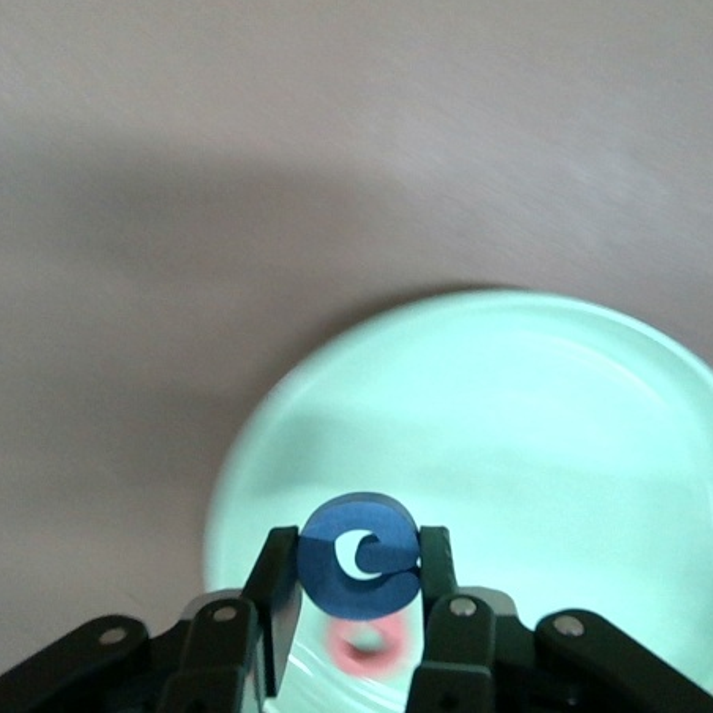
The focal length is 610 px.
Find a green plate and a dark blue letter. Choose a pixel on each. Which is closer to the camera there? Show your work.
Green plate: at (598, 461), depth ≈ 22.6 cm
Dark blue letter: at (358, 556), depth ≈ 14.5 cm
Depths: 14.5 < 22.6
Closer: dark blue letter
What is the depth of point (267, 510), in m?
0.216
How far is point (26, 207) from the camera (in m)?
0.201
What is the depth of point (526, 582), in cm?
23.6
